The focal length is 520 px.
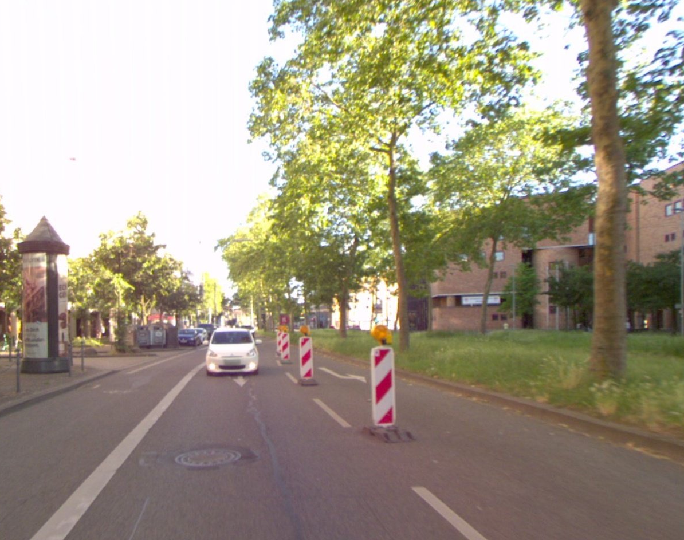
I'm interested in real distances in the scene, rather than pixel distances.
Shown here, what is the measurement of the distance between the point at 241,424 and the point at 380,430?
106 inches

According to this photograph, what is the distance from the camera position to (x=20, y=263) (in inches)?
689

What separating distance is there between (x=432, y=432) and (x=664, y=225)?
8113cm

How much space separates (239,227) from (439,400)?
49.2 m

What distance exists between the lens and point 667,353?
836 inches

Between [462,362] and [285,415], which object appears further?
[462,362]

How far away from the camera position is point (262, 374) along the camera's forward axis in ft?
55.3

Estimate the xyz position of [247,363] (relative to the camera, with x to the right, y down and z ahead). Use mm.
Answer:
(-3117, 2966, 16183)

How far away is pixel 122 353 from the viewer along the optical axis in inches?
1027

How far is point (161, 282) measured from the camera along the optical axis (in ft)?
119

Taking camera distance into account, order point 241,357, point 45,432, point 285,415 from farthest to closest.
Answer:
point 241,357 > point 285,415 > point 45,432

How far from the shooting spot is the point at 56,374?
1506 cm

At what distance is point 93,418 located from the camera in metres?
8.85

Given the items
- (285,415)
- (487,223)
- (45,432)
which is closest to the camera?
(45,432)

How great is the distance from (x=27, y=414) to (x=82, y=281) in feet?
120

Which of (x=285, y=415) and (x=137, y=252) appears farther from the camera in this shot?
(x=137, y=252)

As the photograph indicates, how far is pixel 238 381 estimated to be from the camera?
48.8 ft

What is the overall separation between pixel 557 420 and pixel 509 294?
7265 centimetres

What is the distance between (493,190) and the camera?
4115cm

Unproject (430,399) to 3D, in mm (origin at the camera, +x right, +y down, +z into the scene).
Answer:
(1664, 2720, 11237)

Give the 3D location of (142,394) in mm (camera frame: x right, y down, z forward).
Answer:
(-5038, 3108, 12061)

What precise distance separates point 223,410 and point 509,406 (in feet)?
16.6

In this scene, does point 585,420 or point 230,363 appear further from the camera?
point 230,363
